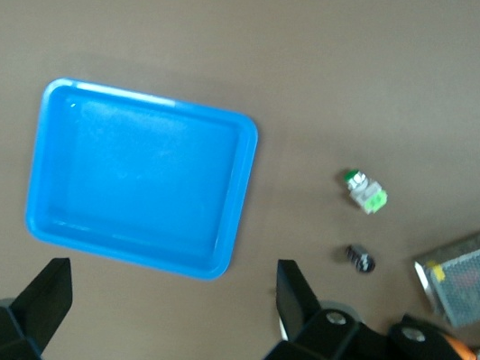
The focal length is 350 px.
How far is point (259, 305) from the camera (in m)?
0.57
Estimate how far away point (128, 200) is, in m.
0.57
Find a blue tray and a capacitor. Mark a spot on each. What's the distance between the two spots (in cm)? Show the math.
Blue tray: at (140, 175), depth ≈ 56.3 cm
Capacitor: at (356, 252), depth ≈ 52.4 cm
Offset across the image ≈ 35.1 cm
Depth offset = 56.3 - 52.4 = 3.9 cm
Straight-line distance = sqrt(offset across the image^2 + depth offset^2) = sqrt(35.1^2 + 3.9^2) = 35.3 cm
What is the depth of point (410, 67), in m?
0.52
